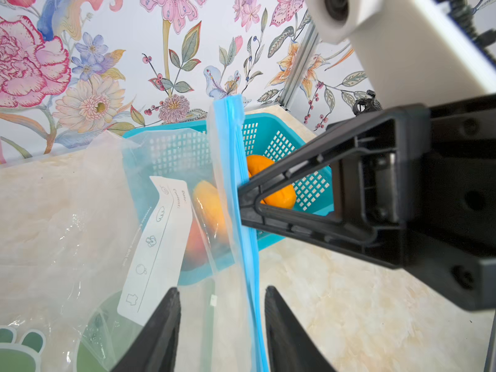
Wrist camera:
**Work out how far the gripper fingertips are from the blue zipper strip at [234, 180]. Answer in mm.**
~52 mm.

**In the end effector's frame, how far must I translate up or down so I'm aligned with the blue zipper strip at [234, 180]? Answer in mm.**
41 mm up.

